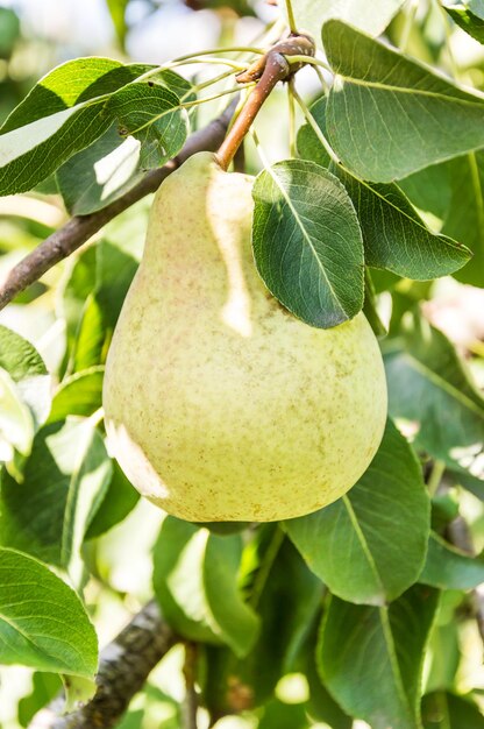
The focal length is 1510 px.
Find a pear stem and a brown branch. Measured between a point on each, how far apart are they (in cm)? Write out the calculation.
Pear stem: pixel (263, 87), depth ≈ 40.1 cm
Brown branch: pixel (116, 674), depth ≈ 55.2 cm
Offset in the image plane ≈ 19.3 cm
Depth offset = 55.2 − 40.1 = 15.1 cm
Straight-line distance = √(offset in the image plane² + depth offset²) = √(19.3² + 15.1²) = 24.5 cm
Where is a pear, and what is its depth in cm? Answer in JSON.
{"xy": [233, 373], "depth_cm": 38.0}
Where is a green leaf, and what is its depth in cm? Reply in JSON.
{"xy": [370, 528], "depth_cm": 47.8}
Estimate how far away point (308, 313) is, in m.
0.385
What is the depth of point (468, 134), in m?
0.346
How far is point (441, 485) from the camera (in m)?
0.576
